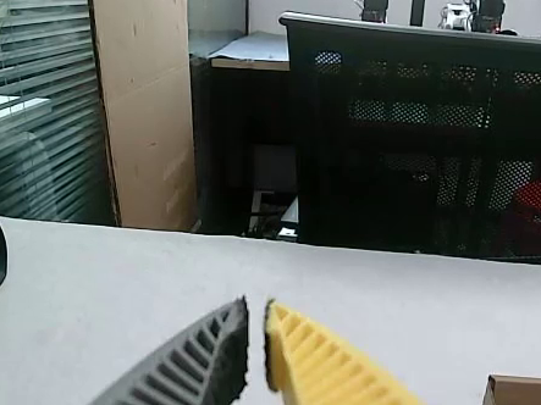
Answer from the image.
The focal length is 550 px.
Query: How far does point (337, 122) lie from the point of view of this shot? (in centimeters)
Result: Approximately 69.5 cm.
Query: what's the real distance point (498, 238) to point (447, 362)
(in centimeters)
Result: Approximately 40.1 cm.
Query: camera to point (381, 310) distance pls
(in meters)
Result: Approximately 0.427 m.
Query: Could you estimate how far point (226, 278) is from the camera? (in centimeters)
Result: Approximately 46.1 cm.
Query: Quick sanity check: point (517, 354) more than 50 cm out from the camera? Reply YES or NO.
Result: NO.
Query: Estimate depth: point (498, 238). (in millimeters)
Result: Approximately 730 mm.
